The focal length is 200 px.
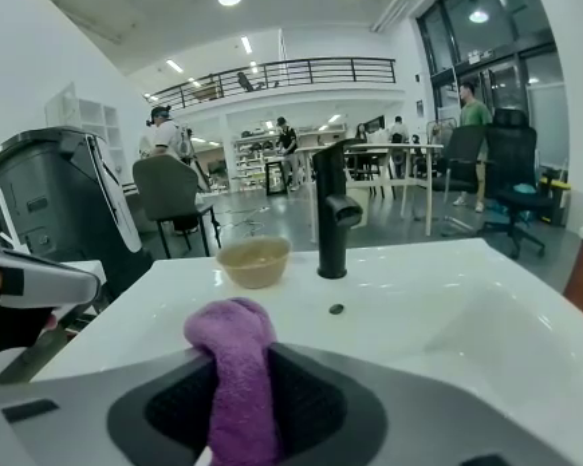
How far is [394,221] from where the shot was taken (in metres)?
1.967

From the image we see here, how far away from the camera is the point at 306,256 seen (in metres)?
0.363

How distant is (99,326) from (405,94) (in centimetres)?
641.6

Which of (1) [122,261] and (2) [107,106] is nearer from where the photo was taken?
(1) [122,261]

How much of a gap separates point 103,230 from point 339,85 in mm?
5757

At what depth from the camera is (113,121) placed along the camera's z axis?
69.78 inches

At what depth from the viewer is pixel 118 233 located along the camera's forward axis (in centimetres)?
84.1

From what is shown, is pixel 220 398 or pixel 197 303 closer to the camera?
pixel 220 398

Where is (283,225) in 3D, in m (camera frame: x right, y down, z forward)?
(-0.081, -0.078, 2.102)

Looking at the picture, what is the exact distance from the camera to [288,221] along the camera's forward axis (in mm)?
2197

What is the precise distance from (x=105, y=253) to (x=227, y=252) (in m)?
0.886

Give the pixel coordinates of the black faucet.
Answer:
[330, 214]

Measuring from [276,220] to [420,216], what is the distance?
157.6 centimetres

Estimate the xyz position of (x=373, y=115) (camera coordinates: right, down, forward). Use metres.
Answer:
(2.342, -3.194, 5.119)

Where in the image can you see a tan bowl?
(253, 260)

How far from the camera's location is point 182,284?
0.285 m

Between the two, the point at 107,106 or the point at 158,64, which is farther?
the point at 158,64

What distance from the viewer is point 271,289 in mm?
279

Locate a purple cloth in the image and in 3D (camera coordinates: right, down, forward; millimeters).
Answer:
[239,401], at (-21, 78, 74)

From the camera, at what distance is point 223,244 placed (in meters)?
1.689
